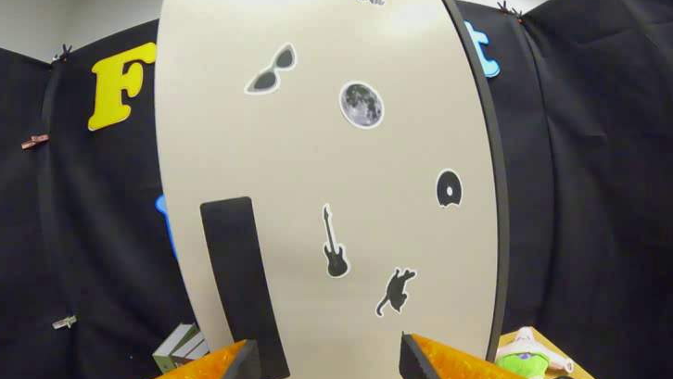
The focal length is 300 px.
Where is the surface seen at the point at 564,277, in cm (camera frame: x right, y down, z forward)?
(82.8, 33.6, 82.7)

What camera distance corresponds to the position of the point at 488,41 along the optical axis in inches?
34.41

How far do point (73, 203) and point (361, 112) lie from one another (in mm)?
757

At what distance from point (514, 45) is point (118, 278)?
1.526m

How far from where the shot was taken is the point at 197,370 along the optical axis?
0.099 m

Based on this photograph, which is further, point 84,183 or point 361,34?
point 84,183

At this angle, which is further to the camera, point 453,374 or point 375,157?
point 375,157

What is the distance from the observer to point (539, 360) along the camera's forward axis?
457 millimetres

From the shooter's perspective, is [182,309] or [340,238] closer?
[340,238]

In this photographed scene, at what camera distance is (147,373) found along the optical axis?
0.561 meters

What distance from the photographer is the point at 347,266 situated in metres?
0.242

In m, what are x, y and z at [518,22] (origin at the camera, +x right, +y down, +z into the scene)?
(0.745, -0.809, 0.894)

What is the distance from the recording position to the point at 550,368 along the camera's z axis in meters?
0.456

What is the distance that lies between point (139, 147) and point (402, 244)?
651 mm

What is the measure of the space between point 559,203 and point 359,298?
0.989 m

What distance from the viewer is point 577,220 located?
80.1cm

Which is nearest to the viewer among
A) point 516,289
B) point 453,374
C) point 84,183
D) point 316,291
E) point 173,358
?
point 453,374

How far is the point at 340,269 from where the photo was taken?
9.43 inches

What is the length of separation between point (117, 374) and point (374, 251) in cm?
86.7

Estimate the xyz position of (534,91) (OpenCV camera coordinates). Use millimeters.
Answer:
(711, -425, 878)

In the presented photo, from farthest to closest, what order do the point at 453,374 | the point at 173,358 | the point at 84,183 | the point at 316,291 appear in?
the point at 84,183, the point at 173,358, the point at 316,291, the point at 453,374

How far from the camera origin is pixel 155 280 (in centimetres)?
60.0

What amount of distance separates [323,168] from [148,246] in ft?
1.945
